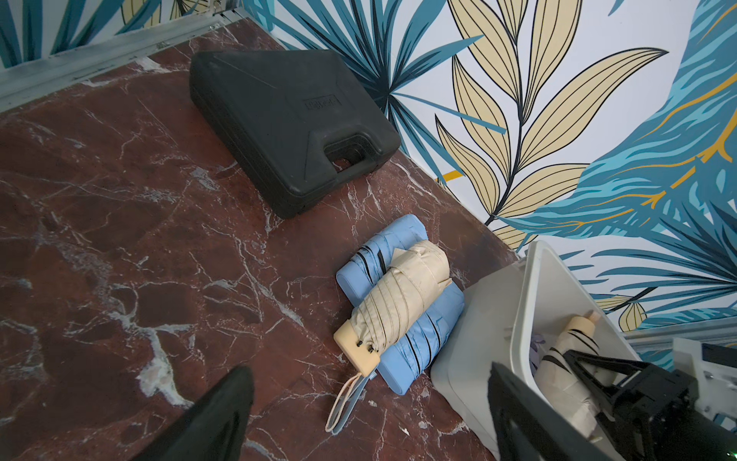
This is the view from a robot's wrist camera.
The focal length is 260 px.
You're looking through the wrist camera. How would you move to aim straight at the black case located at (293, 114) (inches)?
left by 3.5 / up by 2.5
